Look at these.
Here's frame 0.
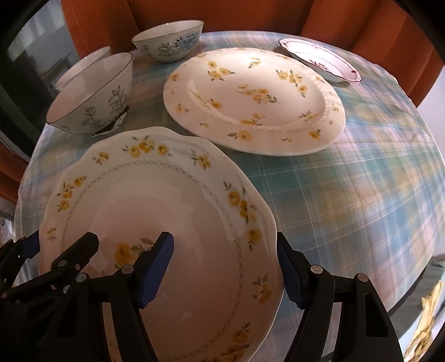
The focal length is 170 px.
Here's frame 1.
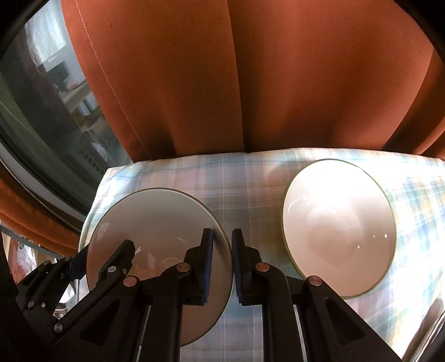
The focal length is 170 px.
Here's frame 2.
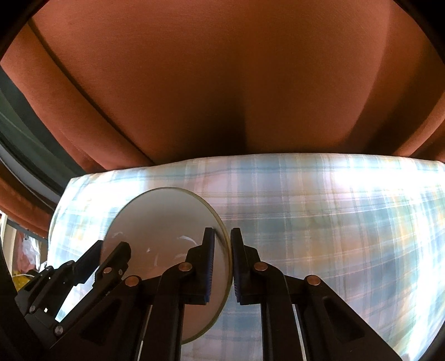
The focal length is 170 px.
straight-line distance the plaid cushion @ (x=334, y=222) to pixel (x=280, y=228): 0.065 m.
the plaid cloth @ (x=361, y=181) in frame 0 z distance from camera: 0.145 m.
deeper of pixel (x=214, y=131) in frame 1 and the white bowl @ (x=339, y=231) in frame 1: Pixel (x=214, y=131) in frame 1.
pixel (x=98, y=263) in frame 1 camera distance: 0.109 m.
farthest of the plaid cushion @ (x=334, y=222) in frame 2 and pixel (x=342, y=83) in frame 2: The plaid cushion @ (x=334, y=222) in frame 2.
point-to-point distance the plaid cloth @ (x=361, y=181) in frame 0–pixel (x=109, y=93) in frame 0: 0.276 m.
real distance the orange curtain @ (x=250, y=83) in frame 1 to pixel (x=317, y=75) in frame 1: 0.077 m.
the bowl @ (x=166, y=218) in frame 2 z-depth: 0.130 m.
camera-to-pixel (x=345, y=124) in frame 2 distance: 0.166 m.
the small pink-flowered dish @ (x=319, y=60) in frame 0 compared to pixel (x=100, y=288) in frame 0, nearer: Pixel (x=100, y=288) in frame 0.
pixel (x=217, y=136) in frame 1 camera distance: 0.212 m.
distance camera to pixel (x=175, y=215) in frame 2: 0.126 m.
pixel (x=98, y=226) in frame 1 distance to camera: 0.119 m.
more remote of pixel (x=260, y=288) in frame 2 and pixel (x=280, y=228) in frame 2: Pixel (x=280, y=228) in frame 2.
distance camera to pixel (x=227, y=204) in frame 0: 0.111 m.
